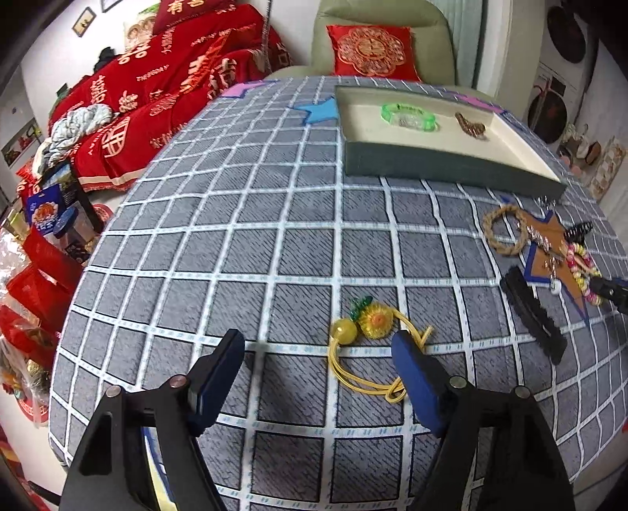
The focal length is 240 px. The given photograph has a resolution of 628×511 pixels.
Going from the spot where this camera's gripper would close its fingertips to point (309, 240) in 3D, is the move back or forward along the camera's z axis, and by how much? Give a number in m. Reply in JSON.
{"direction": "forward", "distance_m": 0.032}

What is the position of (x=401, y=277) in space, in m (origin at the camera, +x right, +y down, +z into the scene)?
(0.052, 0.005, 0.144)

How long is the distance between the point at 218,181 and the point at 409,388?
0.734 feet

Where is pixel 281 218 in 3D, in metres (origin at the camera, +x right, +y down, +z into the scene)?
(-0.026, -0.037, 0.174)

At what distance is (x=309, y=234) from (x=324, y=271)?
0.032m

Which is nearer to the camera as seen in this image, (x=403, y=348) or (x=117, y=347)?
(x=403, y=348)

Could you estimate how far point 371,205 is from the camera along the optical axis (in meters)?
0.177

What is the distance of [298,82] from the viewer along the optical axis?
1.383 feet

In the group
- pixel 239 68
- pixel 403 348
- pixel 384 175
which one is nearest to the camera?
pixel 403 348

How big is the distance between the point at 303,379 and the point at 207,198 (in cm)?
17.1

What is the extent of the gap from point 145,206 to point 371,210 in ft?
0.721

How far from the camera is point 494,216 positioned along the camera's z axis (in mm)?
163

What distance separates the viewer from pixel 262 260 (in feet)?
0.509

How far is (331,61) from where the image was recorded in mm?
845

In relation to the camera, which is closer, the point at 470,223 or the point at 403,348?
the point at 403,348

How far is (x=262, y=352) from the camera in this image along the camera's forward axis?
12.3 cm

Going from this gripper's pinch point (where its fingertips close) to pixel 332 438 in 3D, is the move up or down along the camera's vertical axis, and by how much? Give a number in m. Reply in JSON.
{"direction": "down", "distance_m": 0.046}

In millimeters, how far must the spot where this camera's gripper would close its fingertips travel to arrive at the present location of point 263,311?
32

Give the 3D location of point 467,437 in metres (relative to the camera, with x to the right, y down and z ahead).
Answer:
(0.042, 0.046, 0.045)

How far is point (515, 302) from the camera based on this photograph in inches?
4.85

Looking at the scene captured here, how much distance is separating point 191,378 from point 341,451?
0.253 feet

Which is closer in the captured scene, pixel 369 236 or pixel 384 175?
pixel 369 236

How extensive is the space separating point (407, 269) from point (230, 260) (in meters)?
0.116

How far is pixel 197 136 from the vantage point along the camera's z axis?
282mm

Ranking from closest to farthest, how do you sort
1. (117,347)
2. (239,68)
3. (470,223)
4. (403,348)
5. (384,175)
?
(403,348)
(117,347)
(470,223)
(384,175)
(239,68)

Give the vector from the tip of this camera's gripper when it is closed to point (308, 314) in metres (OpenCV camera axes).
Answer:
(-0.005, -0.010, 0.003)

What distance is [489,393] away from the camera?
6.0 centimetres
